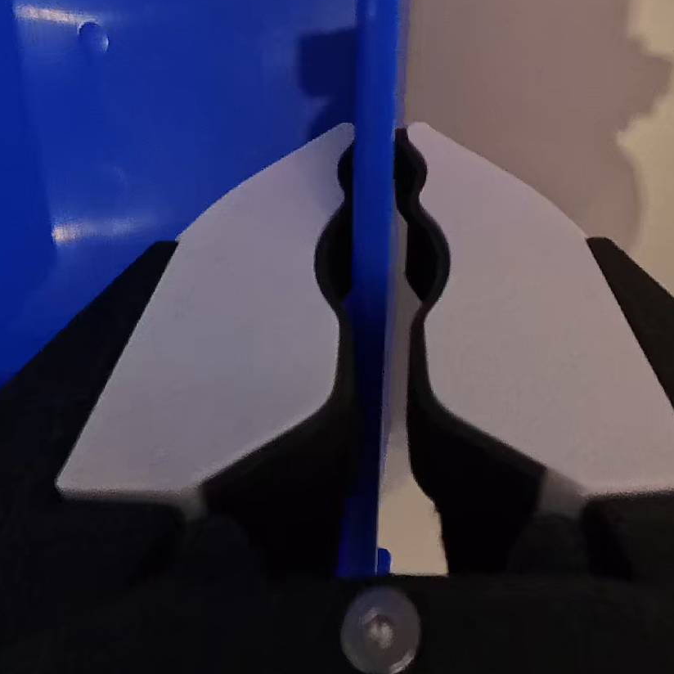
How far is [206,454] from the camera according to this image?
2.89 inches

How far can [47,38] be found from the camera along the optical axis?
184 millimetres

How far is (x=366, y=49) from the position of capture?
0.279 feet

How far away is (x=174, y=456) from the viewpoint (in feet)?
0.242

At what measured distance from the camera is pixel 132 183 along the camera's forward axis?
0.676ft

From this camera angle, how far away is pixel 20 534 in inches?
2.74

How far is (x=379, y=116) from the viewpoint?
0.298 ft
